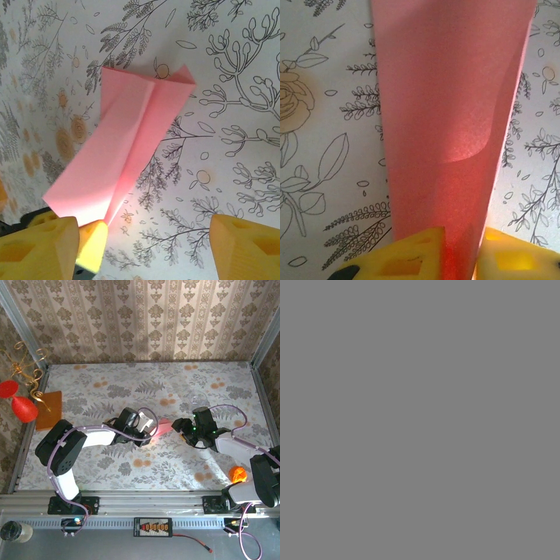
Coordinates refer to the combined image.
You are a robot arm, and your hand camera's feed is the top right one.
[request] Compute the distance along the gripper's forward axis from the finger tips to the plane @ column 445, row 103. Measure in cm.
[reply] about 3.9 centimeters
